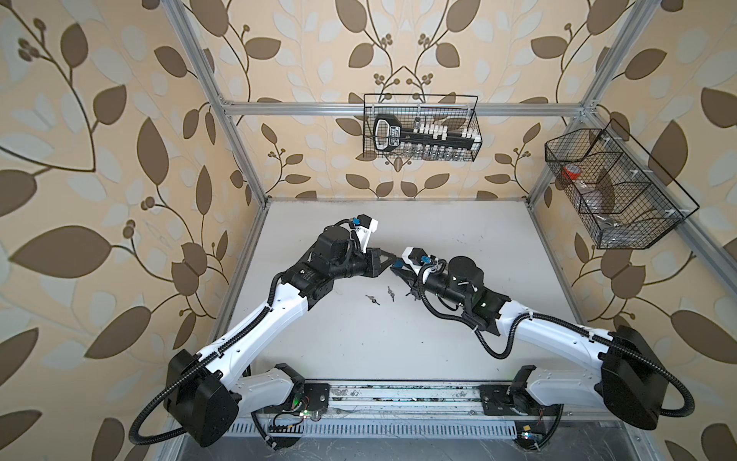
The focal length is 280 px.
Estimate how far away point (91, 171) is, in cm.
54.2
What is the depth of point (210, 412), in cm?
38.7
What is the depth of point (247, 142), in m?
1.061
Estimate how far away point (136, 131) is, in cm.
64.4
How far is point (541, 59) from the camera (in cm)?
83.7
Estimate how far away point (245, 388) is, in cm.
51.0
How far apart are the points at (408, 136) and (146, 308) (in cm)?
81.6
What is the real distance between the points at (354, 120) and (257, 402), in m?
0.851
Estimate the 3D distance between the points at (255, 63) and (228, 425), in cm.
91.4
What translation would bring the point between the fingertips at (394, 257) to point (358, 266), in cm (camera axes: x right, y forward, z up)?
-8.7, -9.2, -1.0
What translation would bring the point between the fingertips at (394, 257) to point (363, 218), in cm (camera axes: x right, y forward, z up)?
-7.8, -5.5, 9.9
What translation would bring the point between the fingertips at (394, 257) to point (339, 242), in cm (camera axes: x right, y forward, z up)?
-12.1, -16.0, 4.8
